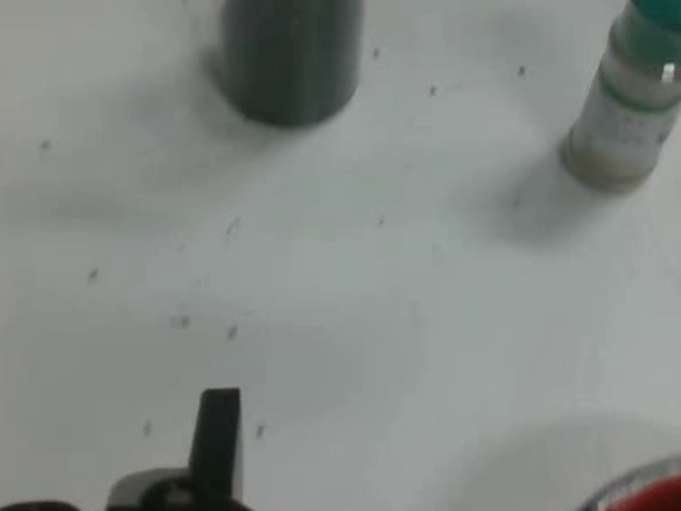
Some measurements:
Depth estimate for the point at (x=463, y=115), please. Report lengths in centimetres. Just the number.
47.4
From the camera's point of view, how much farther is the point at (x=480, y=33) than the point at (x=52, y=444) in centimetres? Just the number.
10.8
Work out how far the point at (x=368, y=177) is from the camera's viewpoint. Report lengths in centimetres. Just the number.
45.5
How far from the camera would you say the point at (x=14, y=347) is in centimetres? Just the number.
41.0
Tell me the distance from the viewpoint to the point at (x=447, y=2). Report lengths in centimetres. Just the number.
50.8
